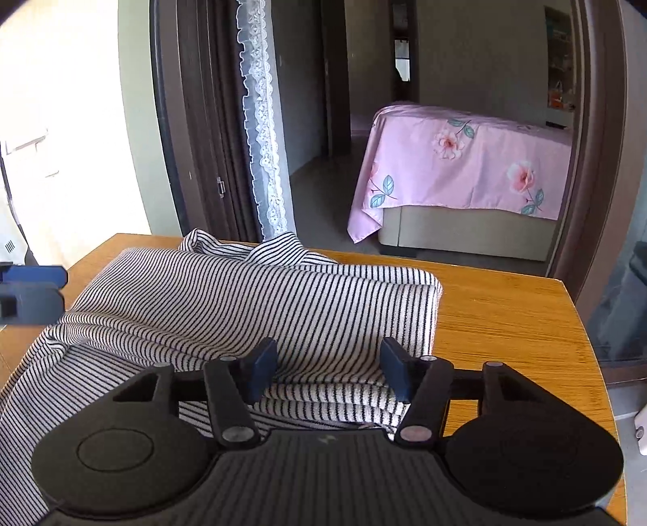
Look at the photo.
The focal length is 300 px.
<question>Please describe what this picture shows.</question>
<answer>A black gripper is positioned at a table on which a striped piece of fabric lies, with a doorway behind it revealing a pink floral cloth draped over a piece of furniture.</answer>
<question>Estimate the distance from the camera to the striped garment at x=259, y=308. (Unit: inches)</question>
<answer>7.5 inches</answer>
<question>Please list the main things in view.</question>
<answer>Striped fabric, table, black gripper, lace-edged curtain, doorway, pink floral cloth</answer>
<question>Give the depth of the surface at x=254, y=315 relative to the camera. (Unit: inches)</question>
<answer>7.3 inches</answer>
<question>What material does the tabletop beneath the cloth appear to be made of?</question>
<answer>The tabletop appears to be made of wood or a wood-effect material.</answer>
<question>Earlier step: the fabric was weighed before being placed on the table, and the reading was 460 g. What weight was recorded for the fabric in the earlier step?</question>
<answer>460 g</answer>
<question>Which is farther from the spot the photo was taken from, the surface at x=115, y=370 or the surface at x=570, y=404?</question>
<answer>the surface at x=115, y=370</answer>
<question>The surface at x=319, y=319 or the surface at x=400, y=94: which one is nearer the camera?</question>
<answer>the surface at x=319, y=319</answer>
